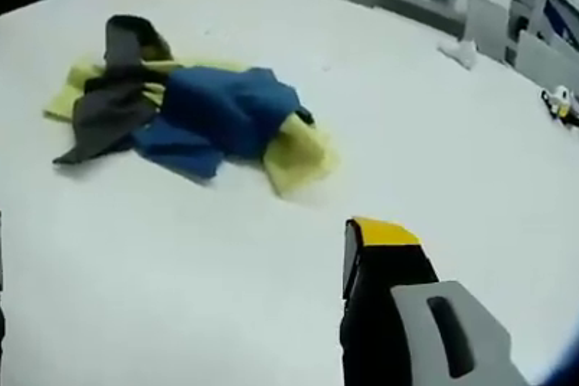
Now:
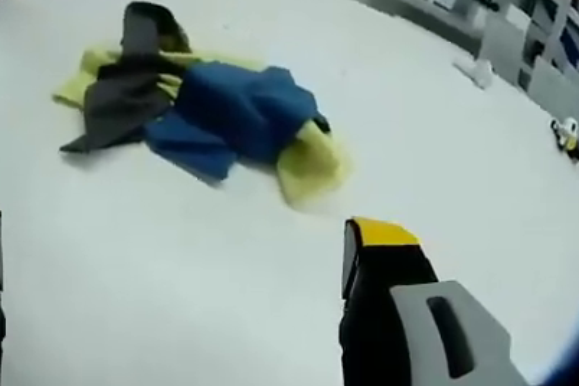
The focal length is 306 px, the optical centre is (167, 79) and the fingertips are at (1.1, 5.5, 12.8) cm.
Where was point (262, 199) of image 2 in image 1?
[251, 194]
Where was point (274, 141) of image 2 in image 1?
[259, 137]
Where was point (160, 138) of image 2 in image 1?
[148, 144]
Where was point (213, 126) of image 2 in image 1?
[199, 127]
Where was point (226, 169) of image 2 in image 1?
[215, 167]
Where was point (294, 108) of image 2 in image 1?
[277, 104]
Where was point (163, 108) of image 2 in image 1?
[149, 115]
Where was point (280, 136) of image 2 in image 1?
[264, 131]
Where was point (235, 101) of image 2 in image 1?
[219, 102]
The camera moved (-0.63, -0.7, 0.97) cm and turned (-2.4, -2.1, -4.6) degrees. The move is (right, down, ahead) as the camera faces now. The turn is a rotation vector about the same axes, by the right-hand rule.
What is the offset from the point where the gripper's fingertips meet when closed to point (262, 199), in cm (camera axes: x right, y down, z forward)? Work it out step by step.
Same point in image 1: (251, 194)
Lens distortion: too large to triangulate
Depth by eye: about 25.1 cm
Right of the camera: about 8.5 cm
Down from the camera: about 10.8 cm
From the fingertips = (right, down, depth) - fingertips = (8.5, 10.8, 25.1) - (1.1, 5.5, 12.8) = (7.4, 5.3, 12.3) cm
Between the fingers? no
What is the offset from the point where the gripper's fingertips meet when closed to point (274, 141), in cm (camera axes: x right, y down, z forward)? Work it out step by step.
Same point in image 1: (259, 137)
Lens distortion: small
With the camera's turn undone = (259, 137) rotated by (2.4, 2.1, 4.6) degrees = (266, 132)
Disparity in y = 132 - 141 = -9 px, too small to triangulate
Depth by eye: about 27.2 cm
Right of the camera: about 10.0 cm
Down from the camera: about 5.8 cm
From the fingertips = (right, down, depth) - fingertips = (10.0, 5.8, 27.2) - (1.1, 5.5, 12.8) = (8.9, 0.3, 14.4) cm
Between the fingers? no
